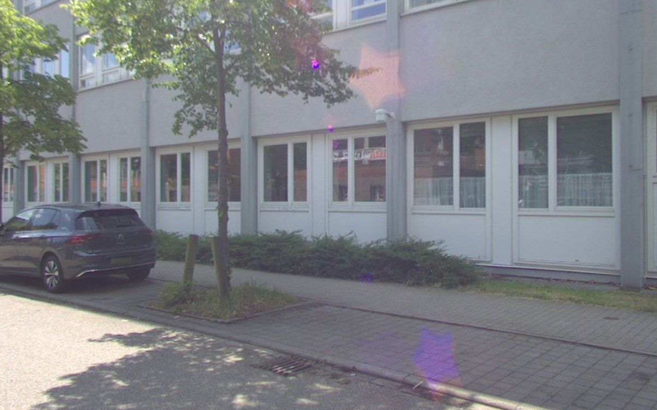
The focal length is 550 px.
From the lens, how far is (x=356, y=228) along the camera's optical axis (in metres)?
12.7

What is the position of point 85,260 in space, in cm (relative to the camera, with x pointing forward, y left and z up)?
(892, 389, -87)

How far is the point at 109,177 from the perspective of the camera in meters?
19.3

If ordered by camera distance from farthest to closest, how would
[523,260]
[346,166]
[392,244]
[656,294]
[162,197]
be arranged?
[162,197], [346,166], [392,244], [523,260], [656,294]

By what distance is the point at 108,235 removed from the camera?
9289mm

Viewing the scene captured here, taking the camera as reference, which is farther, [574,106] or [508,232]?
[508,232]

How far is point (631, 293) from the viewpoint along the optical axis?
325 inches

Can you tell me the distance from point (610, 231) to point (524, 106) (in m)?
2.62

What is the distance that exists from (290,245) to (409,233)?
2.58 m

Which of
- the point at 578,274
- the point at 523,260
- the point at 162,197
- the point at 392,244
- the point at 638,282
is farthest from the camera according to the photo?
the point at 162,197

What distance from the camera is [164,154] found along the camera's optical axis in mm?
17308

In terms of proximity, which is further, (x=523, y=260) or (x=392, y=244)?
(x=392, y=244)

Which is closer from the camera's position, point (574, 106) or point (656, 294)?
point (656, 294)

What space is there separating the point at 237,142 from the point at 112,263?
6.57m

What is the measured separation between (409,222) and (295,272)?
2.77 metres

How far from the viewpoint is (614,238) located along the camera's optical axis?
9.33 meters

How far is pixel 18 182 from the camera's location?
23.2m

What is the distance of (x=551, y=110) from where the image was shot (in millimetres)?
9965

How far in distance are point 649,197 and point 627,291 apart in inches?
68.3

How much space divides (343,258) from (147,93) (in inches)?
409

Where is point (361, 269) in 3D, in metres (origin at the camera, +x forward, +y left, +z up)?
(10.28, -0.62, -1.16)

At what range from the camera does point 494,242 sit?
10.7 m

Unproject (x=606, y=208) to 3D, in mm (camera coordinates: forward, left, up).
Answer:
(9427, -4834, -57)
